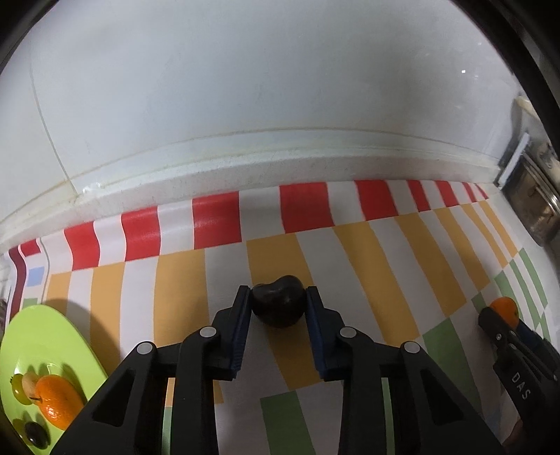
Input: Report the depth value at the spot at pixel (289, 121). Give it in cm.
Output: Estimated at 15.0 centimetres.
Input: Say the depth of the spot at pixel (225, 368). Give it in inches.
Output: Maybe 2.5 inches.
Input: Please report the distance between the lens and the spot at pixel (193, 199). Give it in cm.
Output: Somewhere near 16.0 centimetres.
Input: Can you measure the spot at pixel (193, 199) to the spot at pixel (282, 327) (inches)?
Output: Somewhere around 4.6 inches.
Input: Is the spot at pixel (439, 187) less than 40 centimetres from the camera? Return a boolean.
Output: True
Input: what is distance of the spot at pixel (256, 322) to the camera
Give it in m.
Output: Approximately 0.125 metres.
